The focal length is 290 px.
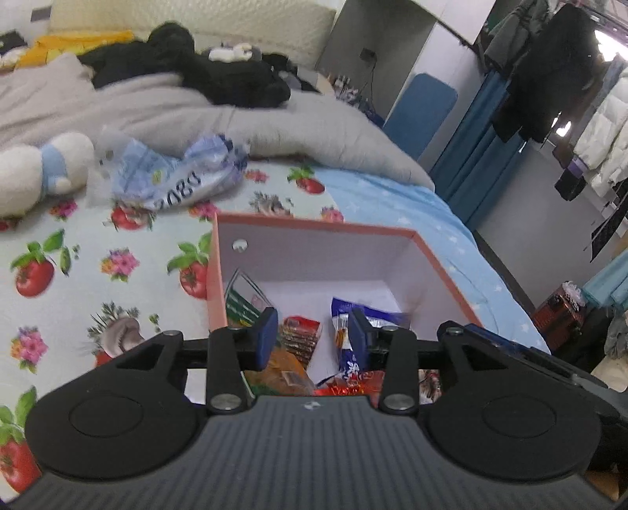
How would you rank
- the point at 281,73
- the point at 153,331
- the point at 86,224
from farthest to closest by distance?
the point at 281,73 → the point at 86,224 → the point at 153,331

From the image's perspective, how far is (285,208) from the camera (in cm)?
56.6

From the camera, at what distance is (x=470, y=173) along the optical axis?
2.02 meters

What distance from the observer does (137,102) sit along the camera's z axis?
0.49m

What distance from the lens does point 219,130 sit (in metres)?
0.57

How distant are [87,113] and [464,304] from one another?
72.8cm

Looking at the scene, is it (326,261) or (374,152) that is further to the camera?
(374,152)

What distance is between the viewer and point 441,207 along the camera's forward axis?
0.83m

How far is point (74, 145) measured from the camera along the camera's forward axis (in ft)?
1.10

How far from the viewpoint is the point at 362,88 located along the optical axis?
1.88m

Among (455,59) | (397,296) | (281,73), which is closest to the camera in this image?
(397,296)

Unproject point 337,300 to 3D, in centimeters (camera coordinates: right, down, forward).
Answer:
(3.1, 7.1, 39.2)

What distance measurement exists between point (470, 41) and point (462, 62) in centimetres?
18.3

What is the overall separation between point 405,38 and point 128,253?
6.492 ft

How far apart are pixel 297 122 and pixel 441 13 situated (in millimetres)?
1456

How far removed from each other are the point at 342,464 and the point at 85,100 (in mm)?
758

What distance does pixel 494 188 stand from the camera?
6.206ft

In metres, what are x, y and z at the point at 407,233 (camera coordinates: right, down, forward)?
(0.144, -0.021, 0.440)

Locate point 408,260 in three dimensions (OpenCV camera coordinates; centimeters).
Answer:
(15.0, 2.1, 45.4)

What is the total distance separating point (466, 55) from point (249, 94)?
1.75 meters

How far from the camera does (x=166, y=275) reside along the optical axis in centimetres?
36.1

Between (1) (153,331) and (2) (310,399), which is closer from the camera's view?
(2) (310,399)

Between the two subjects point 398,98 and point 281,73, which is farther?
point 398,98
